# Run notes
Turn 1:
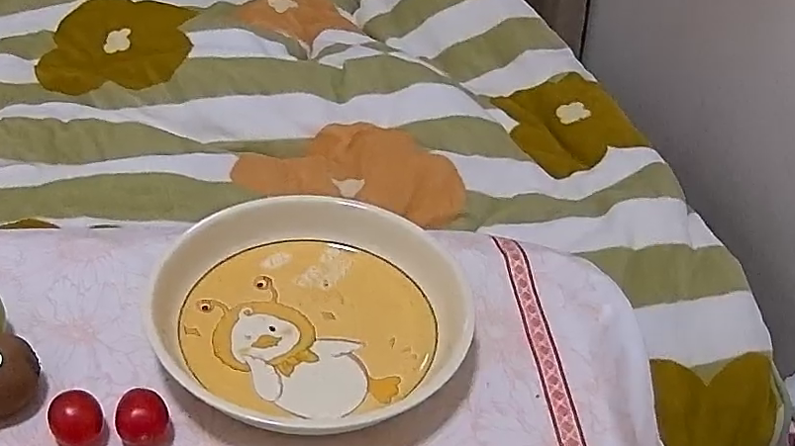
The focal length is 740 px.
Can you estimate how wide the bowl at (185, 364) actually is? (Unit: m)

~0.195 m

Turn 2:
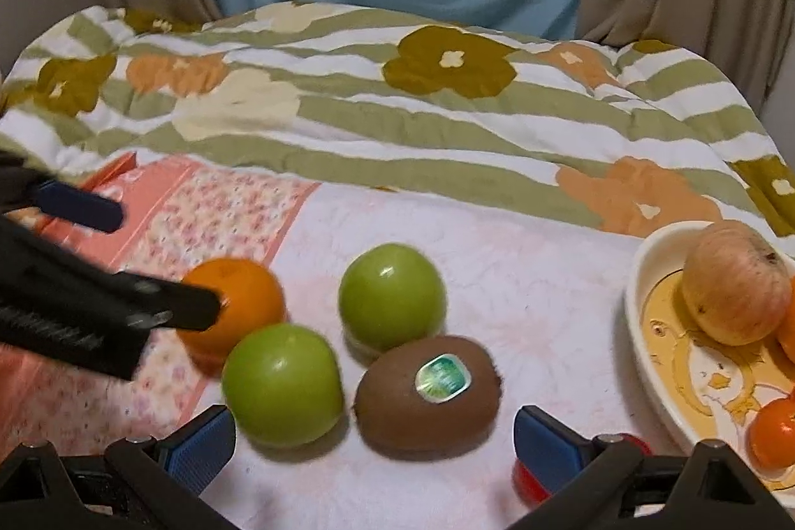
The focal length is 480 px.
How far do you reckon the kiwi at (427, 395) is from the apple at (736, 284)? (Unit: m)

~0.174 m

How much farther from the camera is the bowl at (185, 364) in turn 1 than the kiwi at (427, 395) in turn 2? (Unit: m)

0.246 m

